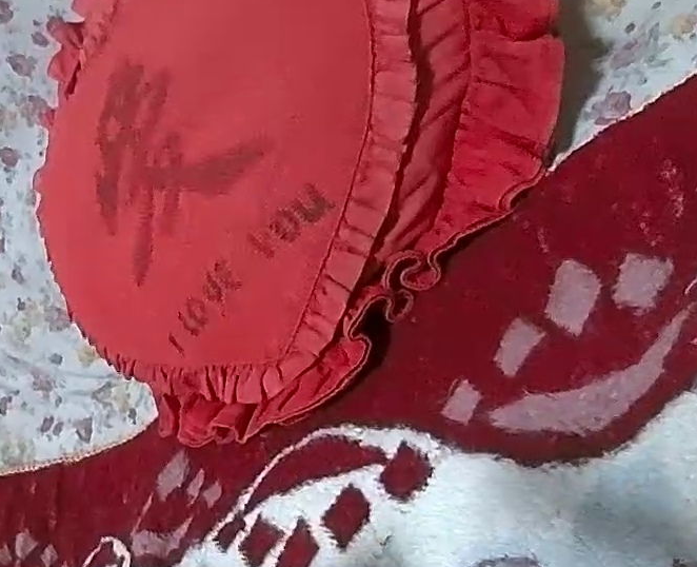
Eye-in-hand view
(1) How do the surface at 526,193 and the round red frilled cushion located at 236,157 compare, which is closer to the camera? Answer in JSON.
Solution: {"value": "surface at 526,193"}
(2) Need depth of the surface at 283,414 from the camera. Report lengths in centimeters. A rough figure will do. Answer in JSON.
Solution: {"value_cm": 31}
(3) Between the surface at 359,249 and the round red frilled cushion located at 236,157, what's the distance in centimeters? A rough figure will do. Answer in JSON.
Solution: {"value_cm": 8}
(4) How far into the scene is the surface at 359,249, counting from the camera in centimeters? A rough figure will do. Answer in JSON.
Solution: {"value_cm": 31}
